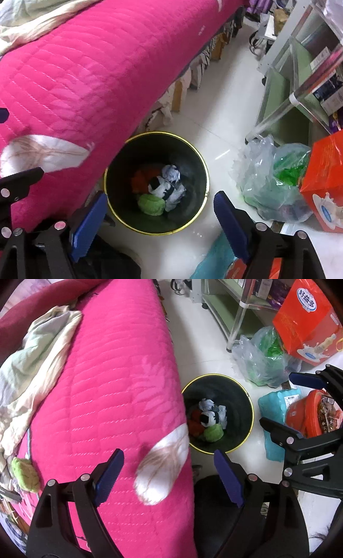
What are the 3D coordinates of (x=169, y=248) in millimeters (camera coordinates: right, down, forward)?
(-4, 402, 506)

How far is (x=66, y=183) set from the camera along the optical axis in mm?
191

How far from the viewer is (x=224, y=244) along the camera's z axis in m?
0.462

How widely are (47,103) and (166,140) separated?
309 millimetres

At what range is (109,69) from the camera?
18.6 cm

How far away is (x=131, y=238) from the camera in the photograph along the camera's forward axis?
1.654 ft

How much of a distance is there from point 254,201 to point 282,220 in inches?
5.32

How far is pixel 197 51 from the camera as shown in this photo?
47.2cm

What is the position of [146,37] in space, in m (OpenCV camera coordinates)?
(-0.037, -0.160, 0.214)

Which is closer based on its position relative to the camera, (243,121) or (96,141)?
(96,141)

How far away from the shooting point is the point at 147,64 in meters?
0.233

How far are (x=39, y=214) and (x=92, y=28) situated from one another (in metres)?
0.285

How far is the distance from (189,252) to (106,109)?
0.579m

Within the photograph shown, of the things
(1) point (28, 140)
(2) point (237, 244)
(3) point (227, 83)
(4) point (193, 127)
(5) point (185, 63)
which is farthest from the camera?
(3) point (227, 83)

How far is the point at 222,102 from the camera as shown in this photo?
727 millimetres

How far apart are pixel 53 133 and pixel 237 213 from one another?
0.629 feet

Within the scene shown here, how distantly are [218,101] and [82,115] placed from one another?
662 mm

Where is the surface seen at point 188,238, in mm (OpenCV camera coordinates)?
(68, 366, 525)

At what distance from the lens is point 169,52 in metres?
0.269

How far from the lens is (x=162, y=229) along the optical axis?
1.125 ft

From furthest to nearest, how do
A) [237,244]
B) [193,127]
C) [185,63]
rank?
1. [193,127]
2. [185,63]
3. [237,244]

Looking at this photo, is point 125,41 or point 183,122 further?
point 183,122
